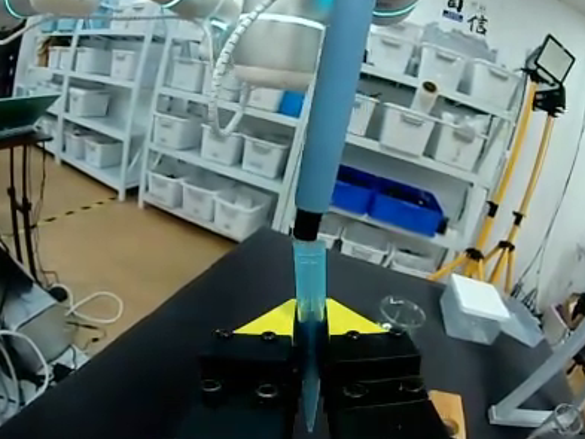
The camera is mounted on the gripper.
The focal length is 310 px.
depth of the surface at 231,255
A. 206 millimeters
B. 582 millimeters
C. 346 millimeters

B.

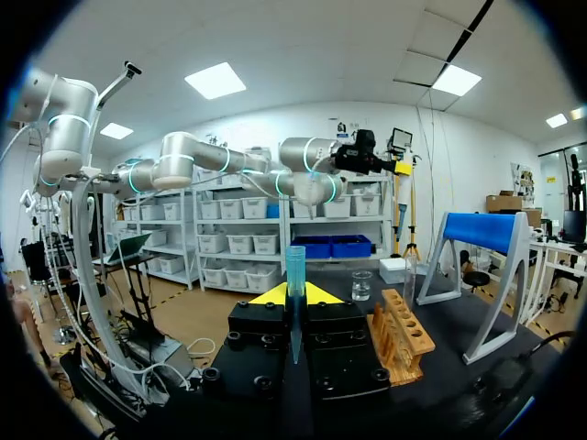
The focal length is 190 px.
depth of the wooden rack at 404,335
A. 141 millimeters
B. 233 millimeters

B.

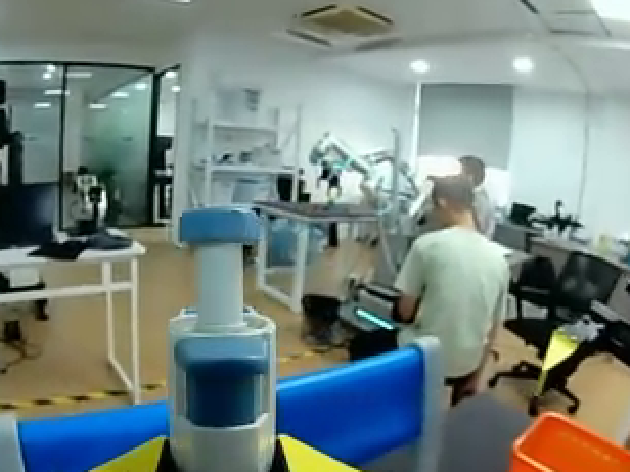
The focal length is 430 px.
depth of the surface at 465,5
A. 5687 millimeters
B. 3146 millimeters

B.

